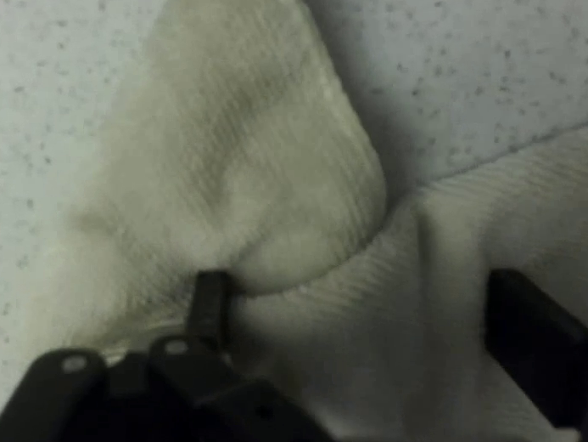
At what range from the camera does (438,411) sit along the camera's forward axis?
173 mm

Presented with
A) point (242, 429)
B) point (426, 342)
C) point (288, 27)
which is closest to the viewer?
point (242, 429)

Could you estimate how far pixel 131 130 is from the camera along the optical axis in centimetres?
15.2

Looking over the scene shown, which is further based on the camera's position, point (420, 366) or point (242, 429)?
point (420, 366)

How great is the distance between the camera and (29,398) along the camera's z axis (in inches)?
3.94

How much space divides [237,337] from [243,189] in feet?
0.124

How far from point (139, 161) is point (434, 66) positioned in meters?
0.076

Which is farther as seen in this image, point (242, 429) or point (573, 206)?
point (573, 206)

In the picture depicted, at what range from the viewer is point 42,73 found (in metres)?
0.154

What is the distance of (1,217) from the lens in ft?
0.543

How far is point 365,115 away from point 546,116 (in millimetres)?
44

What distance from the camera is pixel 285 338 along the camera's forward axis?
0.157 m

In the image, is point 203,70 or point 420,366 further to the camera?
point 420,366

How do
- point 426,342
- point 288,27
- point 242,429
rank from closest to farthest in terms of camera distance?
point 242,429
point 288,27
point 426,342

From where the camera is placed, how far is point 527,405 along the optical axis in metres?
0.174

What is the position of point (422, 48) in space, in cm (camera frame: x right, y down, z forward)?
(3.1, -4.2, 15.4)

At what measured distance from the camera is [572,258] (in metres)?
0.165

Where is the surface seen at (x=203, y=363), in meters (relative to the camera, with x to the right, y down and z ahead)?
(-0.017, 0.026, 0.114)

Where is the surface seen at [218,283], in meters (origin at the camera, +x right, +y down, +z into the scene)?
(-0.018, 0.015, 0.149)

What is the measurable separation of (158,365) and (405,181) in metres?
0.082

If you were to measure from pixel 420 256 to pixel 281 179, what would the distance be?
0.133 feet

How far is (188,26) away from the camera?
0.478 ft

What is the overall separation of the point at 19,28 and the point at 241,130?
0.062 m
